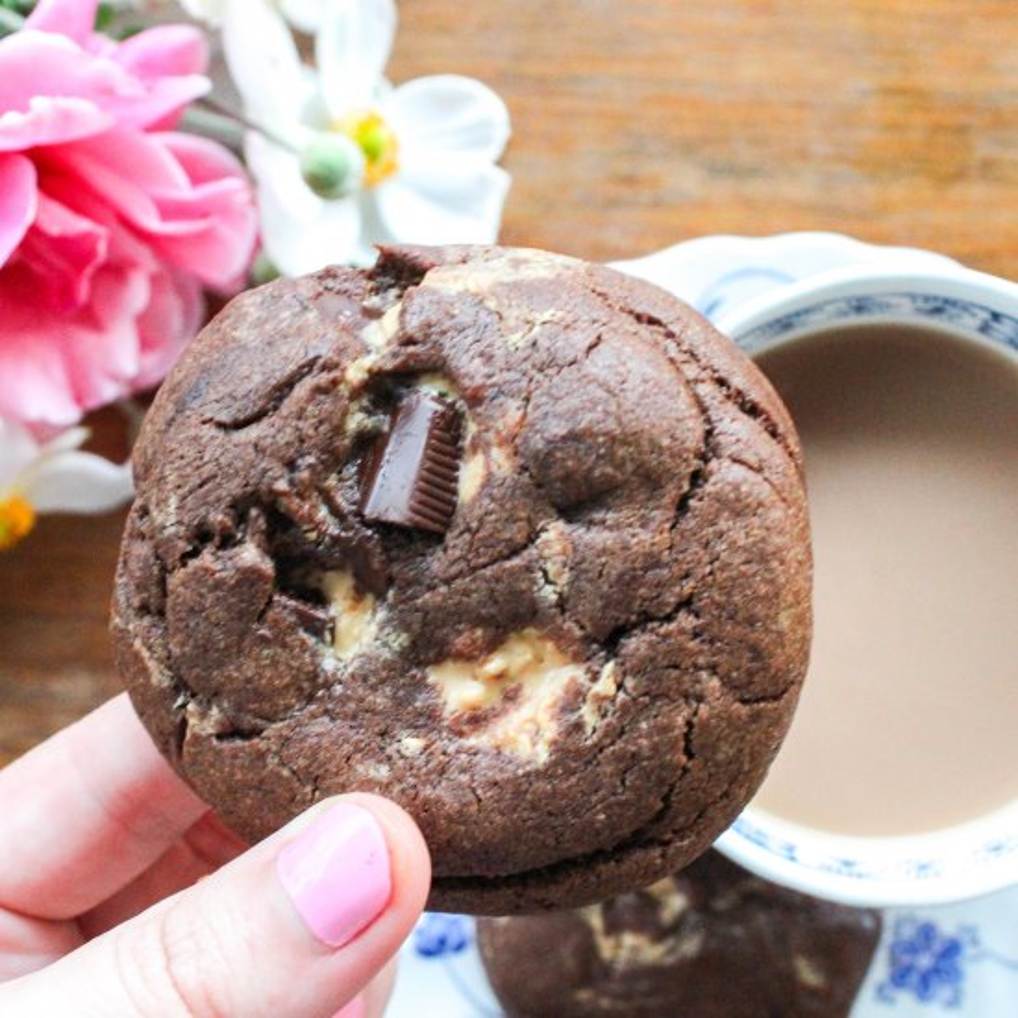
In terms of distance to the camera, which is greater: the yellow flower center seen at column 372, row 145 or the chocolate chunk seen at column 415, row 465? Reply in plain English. When the yellow flower center seen at column 372, row 145 and the chocolate chunk seen at column 415, row 465 are compared by camera distance, the farther is the yellow flower center.
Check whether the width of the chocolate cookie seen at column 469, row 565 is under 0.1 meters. yes
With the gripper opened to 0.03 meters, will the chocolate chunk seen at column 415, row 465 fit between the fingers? yes
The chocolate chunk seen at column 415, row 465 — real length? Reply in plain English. Physically, the chocolate chunk seen at column 415, row 465 is about 0.016 meters in length.
